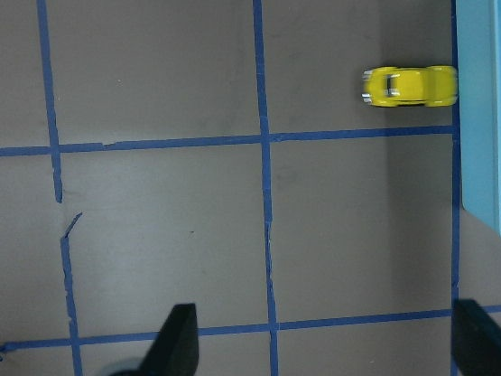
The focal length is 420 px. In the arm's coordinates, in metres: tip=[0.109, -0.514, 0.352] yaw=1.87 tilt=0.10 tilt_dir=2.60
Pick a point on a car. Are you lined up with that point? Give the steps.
Car: pixel (430, 86)
Going straight down, the gripper lands at: (281, 192)
Offset right in the picture ≈ 0.177 m
Offset up in the picture ≈ 0.124 m
Picture right, in the arm's axes = (cos(yaw), sin(yaw)) = (cos(1.87), sin(1.87)) = (-0.295, 0.956)
Picture up, in the arm's axes = (-sin(yaw), cos(yaw)) = (-0.956, -0.295)
Move = offset right × picture right + offset up × picture up = 0.177 × (-0.295, 0.956) + 0.124 × (-0.956, -0.295) = (-0.171, 0.133) m
New position = tip + move = (0.109, -0.514) + (-0.171, 0.133) = (-0.062, -0.381) m
Distance to move = √((-0.171)² + 0.133²) = 0.217 m
Lined up (within 0.02 m)? 0.217 ≥ 0.02, so no
